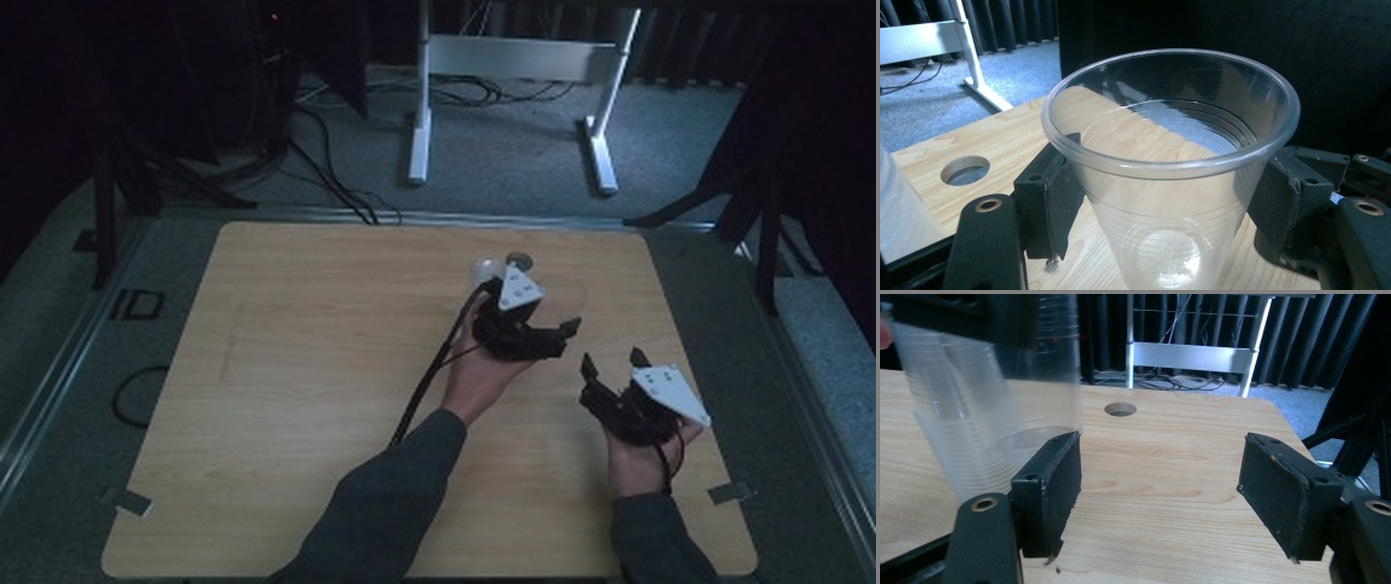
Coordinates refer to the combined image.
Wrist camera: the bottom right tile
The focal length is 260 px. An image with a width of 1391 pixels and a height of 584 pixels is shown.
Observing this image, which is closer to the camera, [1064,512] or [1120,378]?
[1064,512]

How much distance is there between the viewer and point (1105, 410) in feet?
1.346

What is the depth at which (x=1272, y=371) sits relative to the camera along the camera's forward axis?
6.587 ft

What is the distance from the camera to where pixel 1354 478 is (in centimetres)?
112.9

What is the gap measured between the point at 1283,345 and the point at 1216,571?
2.125 m

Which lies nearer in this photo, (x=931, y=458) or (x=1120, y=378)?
(x=931, y=458)

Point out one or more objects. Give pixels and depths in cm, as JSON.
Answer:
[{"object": "ribbed cup wall", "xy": [990, 409], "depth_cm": 19.4}]

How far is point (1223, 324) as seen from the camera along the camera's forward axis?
6.125ft

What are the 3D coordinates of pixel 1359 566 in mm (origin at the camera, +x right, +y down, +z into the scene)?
(52, 29, 60)

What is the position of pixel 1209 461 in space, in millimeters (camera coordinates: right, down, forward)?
(86, 25, 299)

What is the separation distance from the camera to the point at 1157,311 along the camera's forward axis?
1.906 m

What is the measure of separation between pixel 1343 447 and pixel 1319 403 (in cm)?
81.6

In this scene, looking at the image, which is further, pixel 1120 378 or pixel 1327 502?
pixel 1120 378

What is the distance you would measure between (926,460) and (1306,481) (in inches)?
14.06

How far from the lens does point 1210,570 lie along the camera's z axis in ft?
0.629

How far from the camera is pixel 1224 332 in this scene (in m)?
1.885

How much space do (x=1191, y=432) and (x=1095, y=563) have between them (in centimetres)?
21.6

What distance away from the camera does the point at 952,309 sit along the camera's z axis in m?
0.078
